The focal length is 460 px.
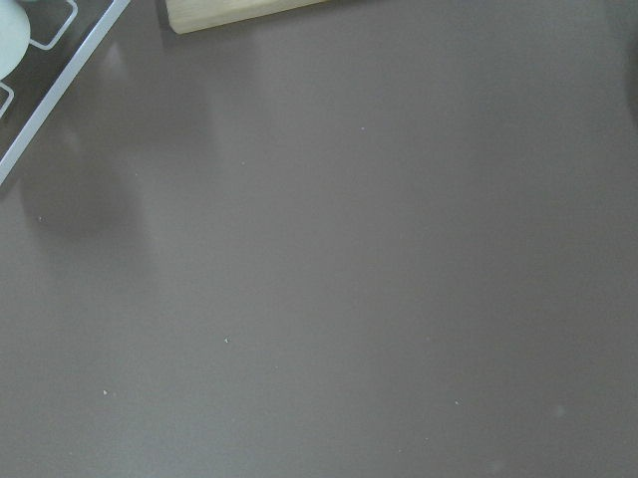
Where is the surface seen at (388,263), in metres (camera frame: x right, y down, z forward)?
(0.055, 0.017, 0.368)

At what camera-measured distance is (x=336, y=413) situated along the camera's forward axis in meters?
0.368

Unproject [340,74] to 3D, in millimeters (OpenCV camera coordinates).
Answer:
(17, -135, 373)

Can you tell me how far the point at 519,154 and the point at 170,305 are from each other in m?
0.303

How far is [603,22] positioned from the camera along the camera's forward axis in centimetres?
35.9

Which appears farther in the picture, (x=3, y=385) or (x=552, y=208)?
(x=3, y=385)

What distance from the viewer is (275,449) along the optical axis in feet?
1.217

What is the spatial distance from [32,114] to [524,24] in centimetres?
40.7

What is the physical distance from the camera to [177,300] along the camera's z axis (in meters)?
0.379

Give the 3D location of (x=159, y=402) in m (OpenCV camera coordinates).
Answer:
(-0.130, 0.132, 0.378)

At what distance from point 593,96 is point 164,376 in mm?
407

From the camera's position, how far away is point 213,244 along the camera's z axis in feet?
1.239

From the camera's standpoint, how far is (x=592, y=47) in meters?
0.360

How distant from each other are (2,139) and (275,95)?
0.769 ft

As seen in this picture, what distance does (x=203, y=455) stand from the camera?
375 mm

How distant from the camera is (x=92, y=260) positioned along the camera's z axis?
15.12 inches

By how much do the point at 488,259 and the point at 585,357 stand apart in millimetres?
105

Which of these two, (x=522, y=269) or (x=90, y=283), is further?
(x=90, y=283)

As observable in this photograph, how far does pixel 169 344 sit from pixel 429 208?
236 mm

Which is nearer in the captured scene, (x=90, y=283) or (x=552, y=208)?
(x=552, y=208)

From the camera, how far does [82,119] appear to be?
0.386 metres
